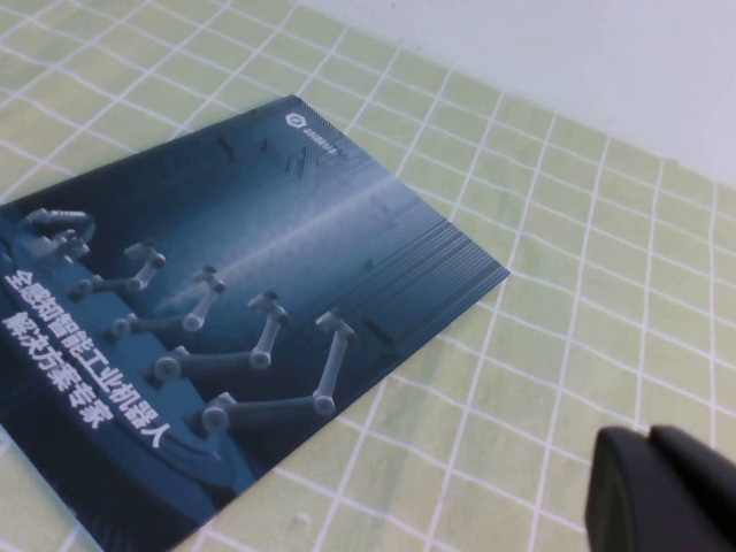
### Guess how far the surface at column 618, row 274 is from the lens.
49.2 centimeters

### How far does the camera sit from the surface at column 122, row 217?
40.3 centimeters

### Let me check the distance from the surface at column 122, row 217 to the surface at column 353, row 319.
14.5 centimeters

### distance camera the surface at column 441, row 122
55.9 centimeters

### Length of the straight line joining the surface at column 719, row 367 and the surface at column 441, row 122?
27.0 centimeters

